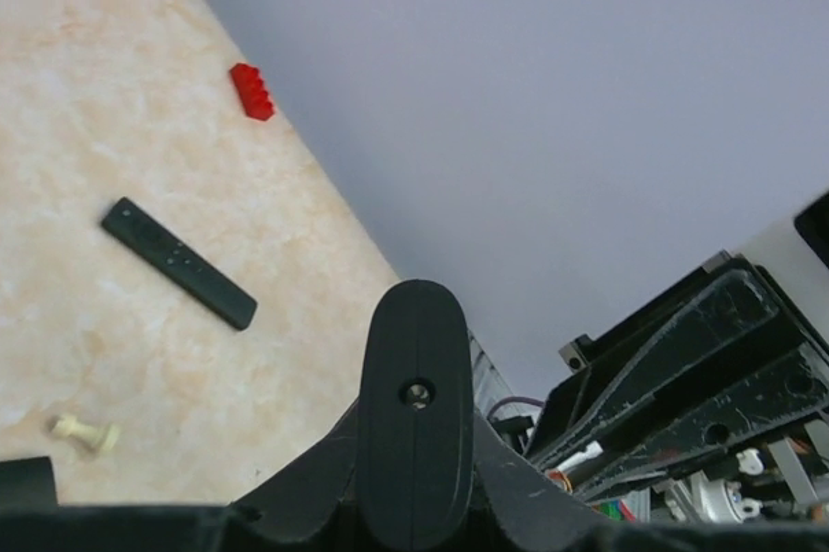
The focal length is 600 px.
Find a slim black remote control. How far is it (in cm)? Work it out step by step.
Location: (128, 221)
Endpoints: (111, 210), (251, 319)
Span in pixels = √((251 − 111)² + (319 − 210)²) = 177 px
True span ≈ 14.8 cm
Distance = focal length × true span / span in pixels = 600 × 14.8 / 177 = 50.2 cm
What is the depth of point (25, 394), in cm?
38.5
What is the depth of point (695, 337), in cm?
22.4
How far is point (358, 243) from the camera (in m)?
0.78
